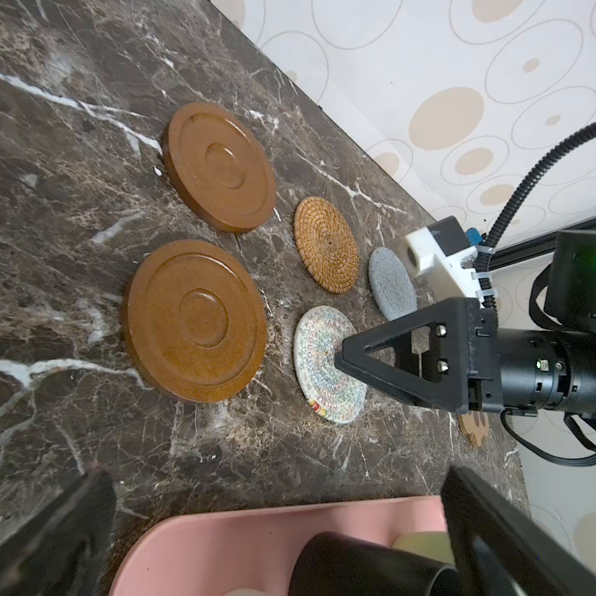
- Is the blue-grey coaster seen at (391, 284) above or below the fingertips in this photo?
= above
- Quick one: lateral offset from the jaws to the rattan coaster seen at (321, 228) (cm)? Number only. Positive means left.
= -5.1
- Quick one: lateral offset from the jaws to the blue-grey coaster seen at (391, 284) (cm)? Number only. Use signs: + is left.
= -15.4
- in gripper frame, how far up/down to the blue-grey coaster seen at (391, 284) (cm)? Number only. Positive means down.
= 9.7
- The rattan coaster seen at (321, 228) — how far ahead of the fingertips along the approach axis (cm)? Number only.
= 30.1
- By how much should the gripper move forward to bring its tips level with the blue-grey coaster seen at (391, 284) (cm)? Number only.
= 34.4
